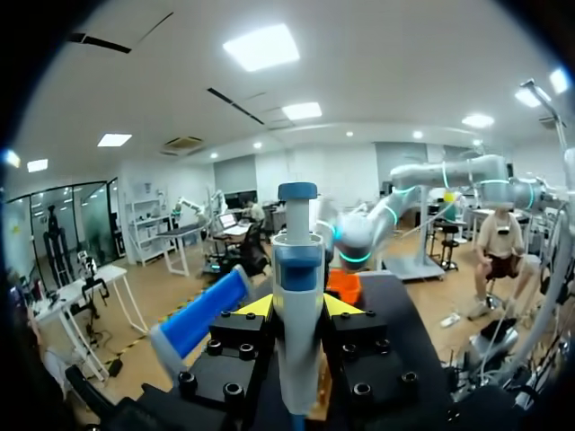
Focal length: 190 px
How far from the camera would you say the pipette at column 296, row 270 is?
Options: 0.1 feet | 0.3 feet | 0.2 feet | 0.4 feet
0.3 feet
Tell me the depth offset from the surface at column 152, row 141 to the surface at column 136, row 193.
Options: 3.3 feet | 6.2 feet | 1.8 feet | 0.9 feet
1.8 feet
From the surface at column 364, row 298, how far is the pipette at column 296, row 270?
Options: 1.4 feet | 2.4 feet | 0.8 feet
2.4 feet
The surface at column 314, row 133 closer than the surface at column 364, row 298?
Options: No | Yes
No
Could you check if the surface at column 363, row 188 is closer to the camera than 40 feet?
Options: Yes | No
Yes
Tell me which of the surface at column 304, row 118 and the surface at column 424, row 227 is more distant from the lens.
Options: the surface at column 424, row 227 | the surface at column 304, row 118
the surface at column 304, row 118
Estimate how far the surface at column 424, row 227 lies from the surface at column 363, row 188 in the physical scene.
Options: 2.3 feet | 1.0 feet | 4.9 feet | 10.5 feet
10.5 feet
